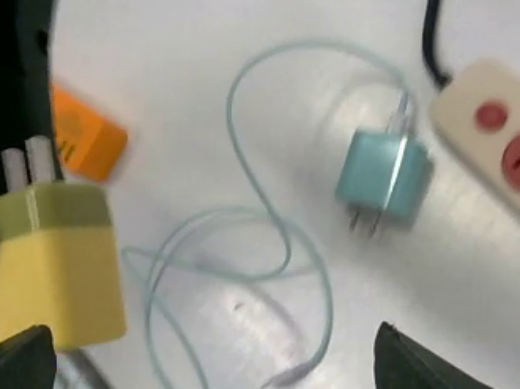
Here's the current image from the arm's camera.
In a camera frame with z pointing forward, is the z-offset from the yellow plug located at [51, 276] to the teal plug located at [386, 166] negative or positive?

positive

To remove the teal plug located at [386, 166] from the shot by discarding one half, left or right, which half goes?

right

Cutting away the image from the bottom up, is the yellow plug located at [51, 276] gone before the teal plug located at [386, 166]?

yes

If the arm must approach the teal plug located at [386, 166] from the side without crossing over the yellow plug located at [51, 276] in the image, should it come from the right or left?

right

